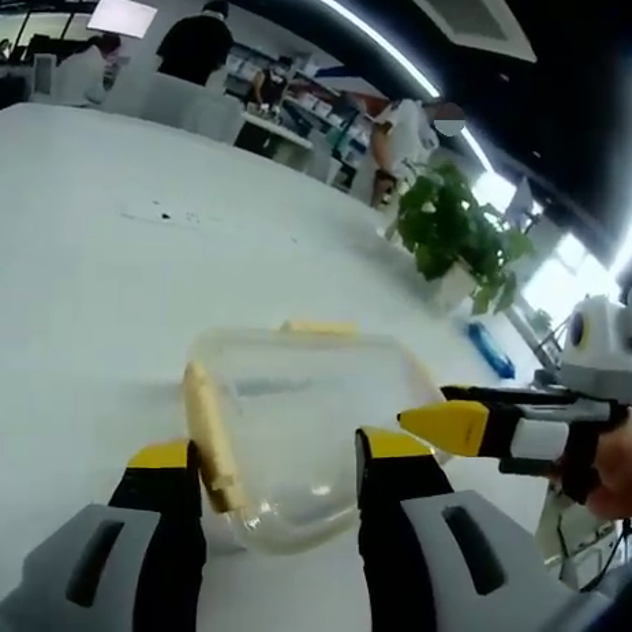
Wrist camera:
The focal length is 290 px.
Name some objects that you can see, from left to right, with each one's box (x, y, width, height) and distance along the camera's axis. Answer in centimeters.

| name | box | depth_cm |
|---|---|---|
| green potted plant | [397, 164, 135, 151] | 51.3 |
| blue object | [467, 322, 49, 57] | 53.0 |

